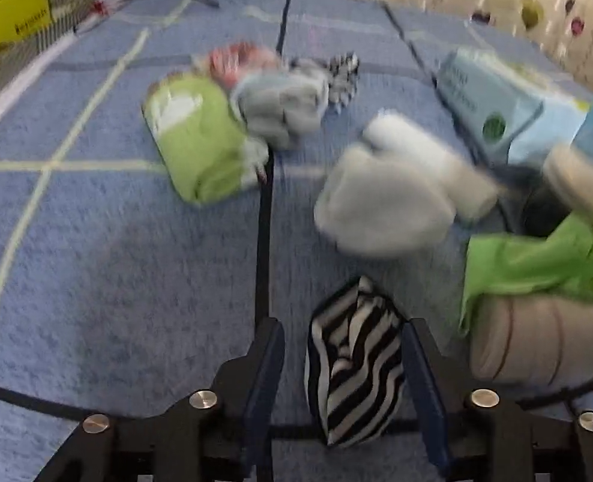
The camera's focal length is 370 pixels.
- how about pixel (259, 164), is it farther than 130 mm from the camera
(Y/N)
- Y
- I'm wondering how far pixel (448, 8) is from pixel (380, 122).
- ~585 mm
- Which one is more in the foreground, pixel (448, 8) or pixel (380, 122)?
- The closer one is pixel (380, 122).
- From where the camera stands, is pixel (538, 211) or pixel (206, 26) closer?
- It's pixel (538, 211).
- How far is pixel (388, 479) from where the picture was taken?
- Its depth is about 129 mm.
- What's the depth to pixel (322, 428)?
- Around 126 mm.
- Between pixel (538, 211) and pixel (388, 479), how far is it?
- Best guess: 195 mm.
